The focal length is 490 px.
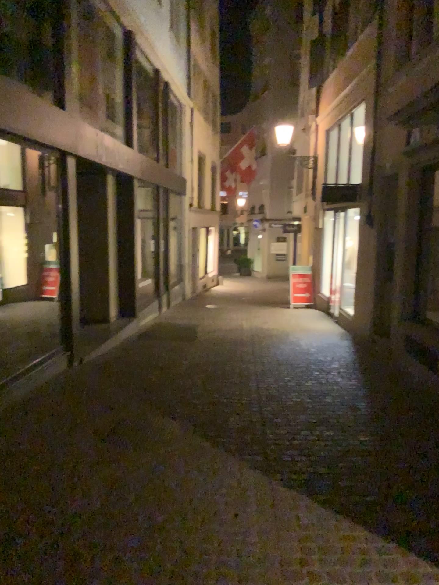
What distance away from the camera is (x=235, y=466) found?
3.54 meters

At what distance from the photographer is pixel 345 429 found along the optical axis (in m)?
4.22

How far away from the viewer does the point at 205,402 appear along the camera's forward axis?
16.3 feet

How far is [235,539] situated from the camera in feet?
8.67

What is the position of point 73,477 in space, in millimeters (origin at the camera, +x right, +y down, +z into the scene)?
(-972, 1281, 3270)

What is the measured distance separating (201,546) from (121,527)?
0.47 m

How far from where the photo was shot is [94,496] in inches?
120

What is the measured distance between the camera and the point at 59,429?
4.07m

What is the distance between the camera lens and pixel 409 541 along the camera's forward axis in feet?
8.66

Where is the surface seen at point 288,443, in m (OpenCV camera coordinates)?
(0.56, 1.27, 3.95)

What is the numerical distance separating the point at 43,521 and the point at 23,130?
3.48 m

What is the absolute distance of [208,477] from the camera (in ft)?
11.0

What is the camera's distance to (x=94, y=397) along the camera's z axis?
192 inches

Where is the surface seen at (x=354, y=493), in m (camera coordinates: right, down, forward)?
(0.87, 1.33, 3.15)

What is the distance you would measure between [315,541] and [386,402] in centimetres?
251
